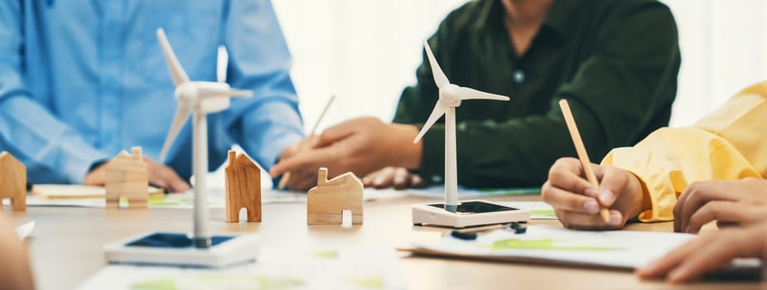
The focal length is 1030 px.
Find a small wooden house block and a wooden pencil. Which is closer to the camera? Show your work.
Small wooden house block: at (243, 187), depth ≈ 112.7 cm
Wooden pencil: at (581, 152), depth ≈ 99.9 cm
Depths: 99.9 < 112.7
Answer: wooden pencil
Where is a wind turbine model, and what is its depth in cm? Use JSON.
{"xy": [201, 237], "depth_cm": 85.4}
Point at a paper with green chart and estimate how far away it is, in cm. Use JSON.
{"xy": [563, 248], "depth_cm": 89.5}
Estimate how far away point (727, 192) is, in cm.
100.5
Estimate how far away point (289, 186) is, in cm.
160.2
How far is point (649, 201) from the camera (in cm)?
111.5
